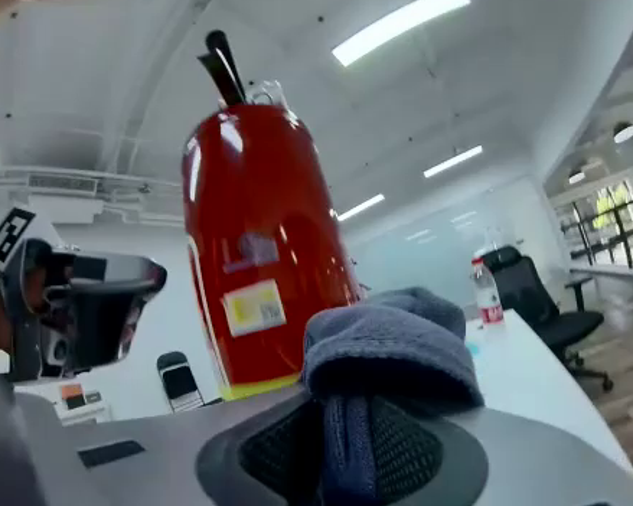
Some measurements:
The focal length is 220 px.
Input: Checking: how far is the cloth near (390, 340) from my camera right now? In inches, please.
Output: approx. 3.1 in
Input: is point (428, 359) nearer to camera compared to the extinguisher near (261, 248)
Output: yep
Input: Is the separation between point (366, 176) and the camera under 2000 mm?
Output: nope
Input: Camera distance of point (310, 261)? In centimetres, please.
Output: approx. 13.5 cm
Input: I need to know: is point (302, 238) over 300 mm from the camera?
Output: nope
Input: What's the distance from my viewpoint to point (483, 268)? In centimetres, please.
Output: approx. 50.0 cm
